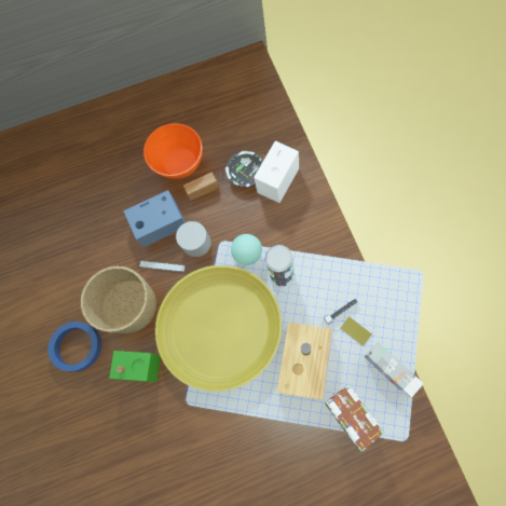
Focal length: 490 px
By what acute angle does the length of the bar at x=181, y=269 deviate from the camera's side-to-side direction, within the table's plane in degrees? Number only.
8
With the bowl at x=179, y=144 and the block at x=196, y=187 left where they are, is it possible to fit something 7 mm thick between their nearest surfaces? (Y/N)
Y
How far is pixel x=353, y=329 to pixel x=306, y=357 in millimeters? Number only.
123
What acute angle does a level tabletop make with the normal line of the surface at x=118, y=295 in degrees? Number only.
90
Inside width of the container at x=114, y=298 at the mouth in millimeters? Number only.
122
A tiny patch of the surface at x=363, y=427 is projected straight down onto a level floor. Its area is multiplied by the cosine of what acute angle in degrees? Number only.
0
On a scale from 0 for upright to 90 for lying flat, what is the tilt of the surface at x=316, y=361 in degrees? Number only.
90
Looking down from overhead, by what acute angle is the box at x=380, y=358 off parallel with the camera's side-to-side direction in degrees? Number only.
46
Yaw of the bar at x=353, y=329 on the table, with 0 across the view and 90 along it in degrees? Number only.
40
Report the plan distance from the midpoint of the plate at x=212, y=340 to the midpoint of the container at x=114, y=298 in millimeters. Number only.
206
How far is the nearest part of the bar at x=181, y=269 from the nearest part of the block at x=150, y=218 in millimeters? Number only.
34
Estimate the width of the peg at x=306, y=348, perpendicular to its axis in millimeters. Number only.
21
